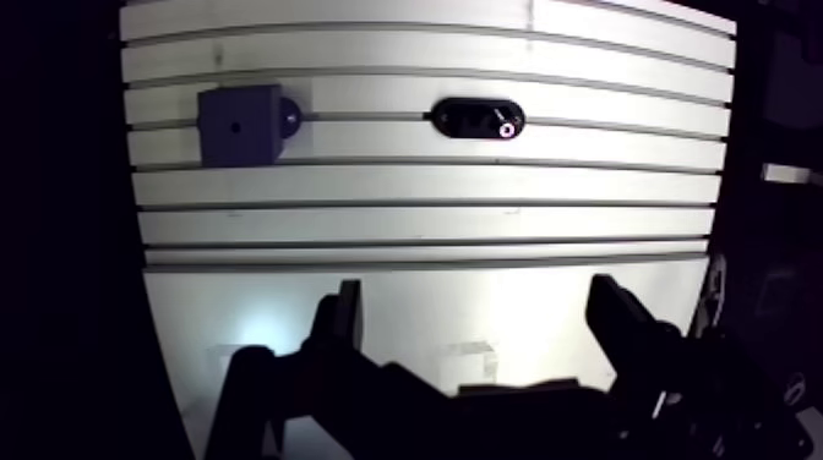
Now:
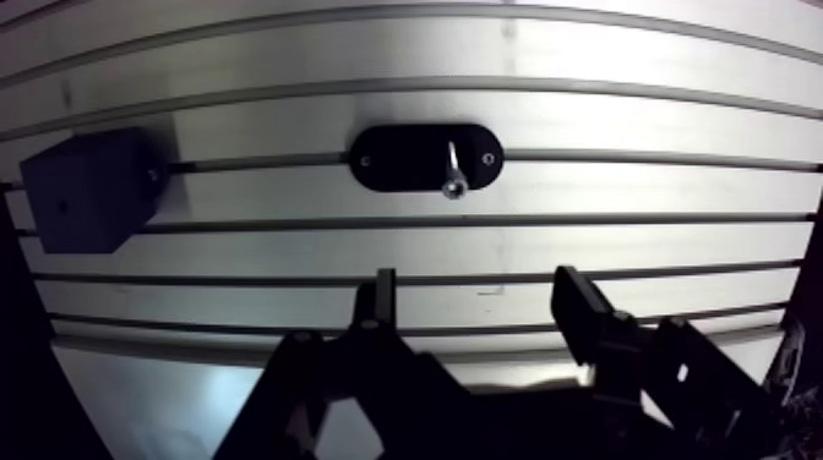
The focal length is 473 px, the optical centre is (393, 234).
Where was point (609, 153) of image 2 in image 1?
[585, 123]
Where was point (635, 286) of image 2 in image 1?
[605, 213]
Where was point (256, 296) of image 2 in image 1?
[351, 215]
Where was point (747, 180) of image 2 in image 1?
[673, 144]
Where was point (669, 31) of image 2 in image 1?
[622, 50]
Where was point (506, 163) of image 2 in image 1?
[526, 125]
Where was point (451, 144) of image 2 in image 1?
[496, 110]
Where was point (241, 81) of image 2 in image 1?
[365, 61]
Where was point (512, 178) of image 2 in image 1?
[529, 134]
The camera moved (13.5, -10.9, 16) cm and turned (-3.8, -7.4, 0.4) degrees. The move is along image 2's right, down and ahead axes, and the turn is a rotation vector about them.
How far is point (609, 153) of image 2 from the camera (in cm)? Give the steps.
In image 1: (585, 123)
Lens distortion: too large to triangulate
Depth ≈ 31.8 cm
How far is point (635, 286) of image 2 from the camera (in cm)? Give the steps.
In image 1: (605, 213)
Lens distortion: too large to triangulate
Depth ≈ 35.9 cm
